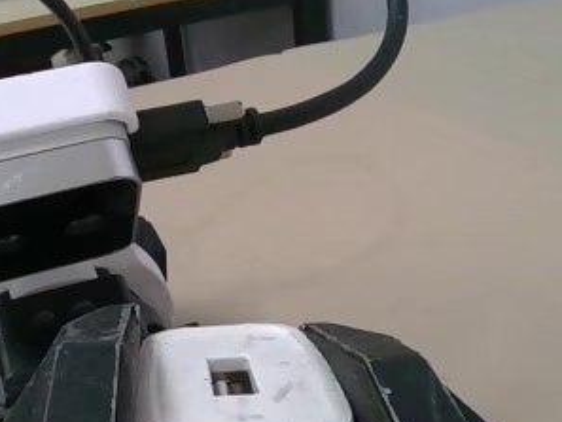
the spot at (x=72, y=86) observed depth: 0.15 m
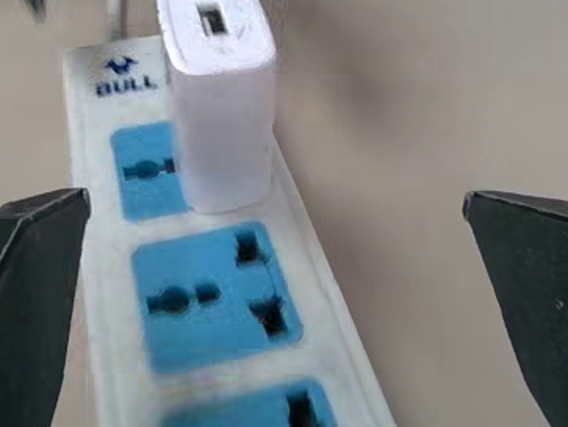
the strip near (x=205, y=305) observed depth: 0.15 m
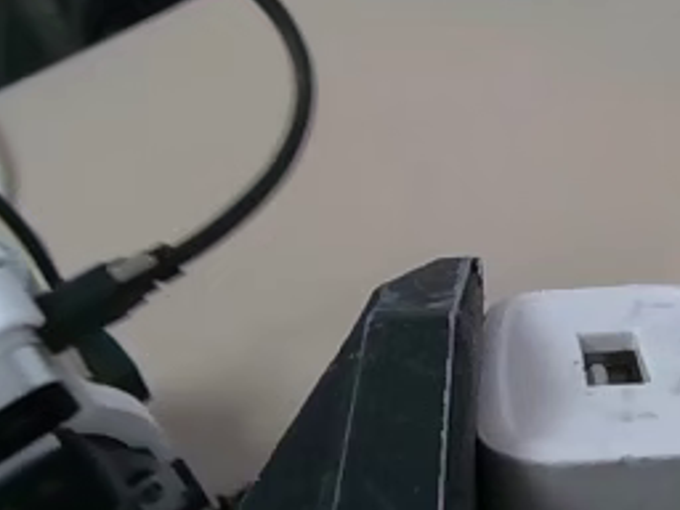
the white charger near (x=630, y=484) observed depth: 0.07 m
